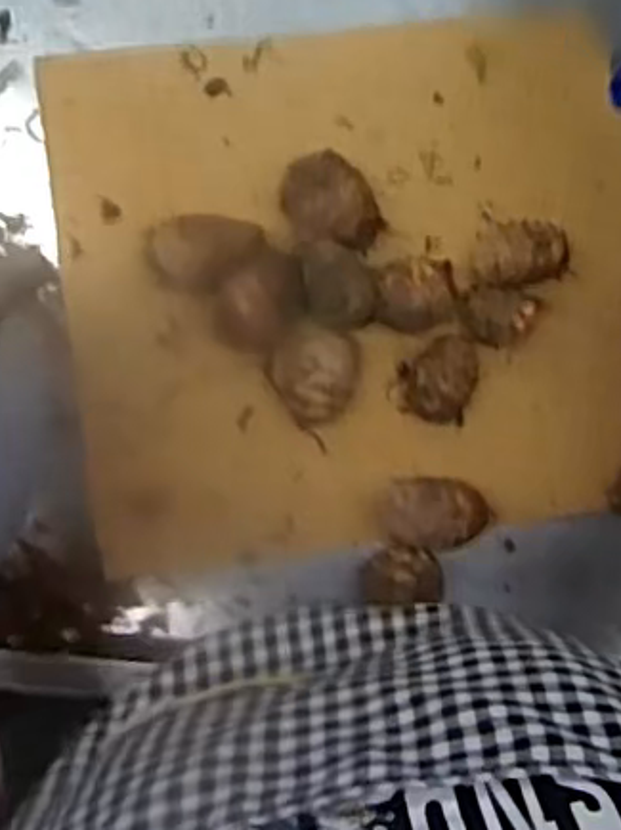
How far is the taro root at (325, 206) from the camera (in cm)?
54.4
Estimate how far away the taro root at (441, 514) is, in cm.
56.9
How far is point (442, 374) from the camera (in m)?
0.548
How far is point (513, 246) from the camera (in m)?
0.542
